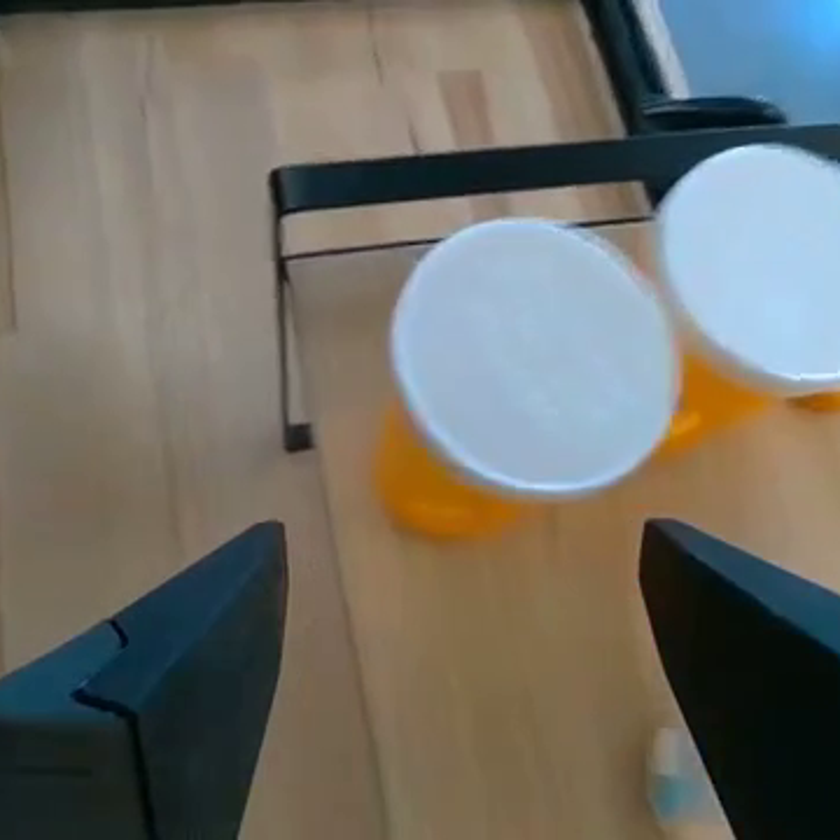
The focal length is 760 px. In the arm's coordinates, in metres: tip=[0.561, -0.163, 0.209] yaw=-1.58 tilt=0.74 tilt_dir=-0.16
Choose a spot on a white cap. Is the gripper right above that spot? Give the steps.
White cap: at (533, 346)
Where the gripper would land: (417, 606)
Error right in the picture ≈ 0.008 m
Error up in the picture ≈ 0.030 m
Picture right, in the arm's axes = (cos(yaw), sin(yaw)) = (cos(-1.58), sin(-1.58)) = (-0.009, -1.000)
Picture up, in the arm's axes = (-sin(yaw), cos(yaw)) = (1.000, -0.009)
Move = error right * picture right + error up * picture up = 0.008 * (-0.009, -1.000) + 0.030 * (1.000, -0.009) = (0.030, -0.008) m
Target = tip + move = (0.561, -0.163) + (0.030, -0.008) = (0.591, -0.171) m
Length of the move = sqrt(0.030^2 + (-0.008)^2) = 0.031 m
Lined up (within 0.02 m)? 0.031 >= 0.02, so no
